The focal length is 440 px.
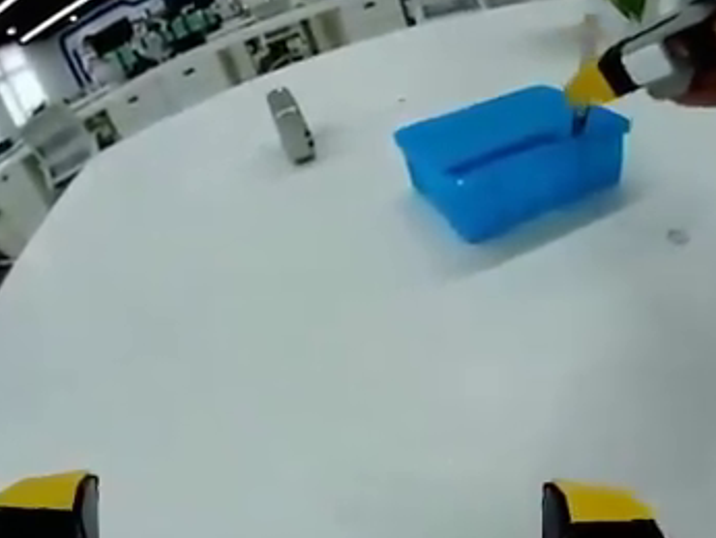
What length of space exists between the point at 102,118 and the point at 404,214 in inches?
112.49

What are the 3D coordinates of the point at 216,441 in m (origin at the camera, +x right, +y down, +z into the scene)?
(-0.082, 0.102, 0.232)

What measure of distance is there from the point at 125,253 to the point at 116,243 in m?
0.046

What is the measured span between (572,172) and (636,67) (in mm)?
104

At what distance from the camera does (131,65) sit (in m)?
4.490

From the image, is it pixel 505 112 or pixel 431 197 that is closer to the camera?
pixel 431 197

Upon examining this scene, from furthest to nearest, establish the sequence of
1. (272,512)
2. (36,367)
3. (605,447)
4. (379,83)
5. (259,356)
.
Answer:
(379,83) > (36,367) > (259,356) > (272,512) > (605,447)

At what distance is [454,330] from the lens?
252mm

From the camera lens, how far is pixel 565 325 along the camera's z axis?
0.754 feet

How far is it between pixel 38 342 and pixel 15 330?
84 millimetres

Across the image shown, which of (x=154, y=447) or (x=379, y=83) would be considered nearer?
(x=154, y=447)

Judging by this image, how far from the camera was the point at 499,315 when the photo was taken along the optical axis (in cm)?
25.1

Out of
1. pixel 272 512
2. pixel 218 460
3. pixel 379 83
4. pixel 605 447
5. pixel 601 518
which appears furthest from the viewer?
pixel 379 83

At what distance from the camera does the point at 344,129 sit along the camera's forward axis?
0.542m

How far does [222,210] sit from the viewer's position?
46.2 centimetres

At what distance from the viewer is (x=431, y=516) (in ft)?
0.564

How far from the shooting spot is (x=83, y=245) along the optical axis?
1.720 feet

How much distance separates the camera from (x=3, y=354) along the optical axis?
14.68 inches

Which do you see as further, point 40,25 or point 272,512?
point 40,25

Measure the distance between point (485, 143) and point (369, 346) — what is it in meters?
0.231

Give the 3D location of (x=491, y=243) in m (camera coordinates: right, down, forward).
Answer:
(0.095, -0.018, 0.301)

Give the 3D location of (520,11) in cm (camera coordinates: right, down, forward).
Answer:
(42.8, -65.6, 92.6)

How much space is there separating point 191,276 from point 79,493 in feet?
1.029
